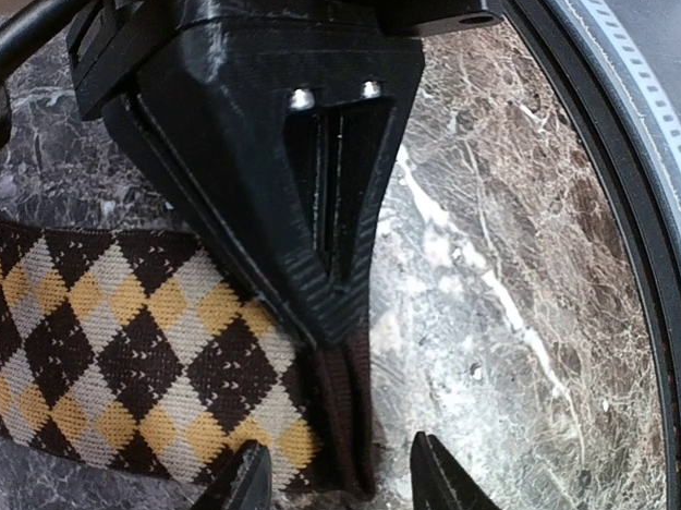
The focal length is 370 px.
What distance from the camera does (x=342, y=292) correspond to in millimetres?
93

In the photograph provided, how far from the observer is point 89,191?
4.24 inches

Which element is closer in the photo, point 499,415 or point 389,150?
point 389,150

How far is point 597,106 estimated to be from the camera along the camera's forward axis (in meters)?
0.156

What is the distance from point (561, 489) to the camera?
11.2 cm

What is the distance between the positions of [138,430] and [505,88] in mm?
192

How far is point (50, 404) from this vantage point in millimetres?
86

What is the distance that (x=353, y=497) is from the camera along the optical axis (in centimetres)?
10.1

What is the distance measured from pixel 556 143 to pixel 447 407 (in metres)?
0.122

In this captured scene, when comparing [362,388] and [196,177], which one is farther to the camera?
[362,388]

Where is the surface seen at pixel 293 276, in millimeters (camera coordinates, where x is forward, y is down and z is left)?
(77, 4, 10)

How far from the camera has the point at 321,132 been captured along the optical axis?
0.294 feet

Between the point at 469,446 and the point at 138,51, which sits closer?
the point at 138,51

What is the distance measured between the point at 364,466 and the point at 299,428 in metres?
0.023

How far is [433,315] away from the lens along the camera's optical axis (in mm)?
118

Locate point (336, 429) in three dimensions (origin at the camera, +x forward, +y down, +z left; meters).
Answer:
(0.098, 0.049, 0.001)

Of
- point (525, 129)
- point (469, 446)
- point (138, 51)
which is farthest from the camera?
point (525, 129)

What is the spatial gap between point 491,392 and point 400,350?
0.038m

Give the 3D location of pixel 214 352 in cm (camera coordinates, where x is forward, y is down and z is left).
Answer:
(10.1, 2.8, 3.6)

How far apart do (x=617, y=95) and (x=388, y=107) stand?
0.586 ft

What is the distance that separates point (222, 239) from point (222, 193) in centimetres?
1.6

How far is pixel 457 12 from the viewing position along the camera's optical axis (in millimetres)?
60

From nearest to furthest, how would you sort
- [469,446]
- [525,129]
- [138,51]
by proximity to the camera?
[138,51]
[469,446]
[525,129]
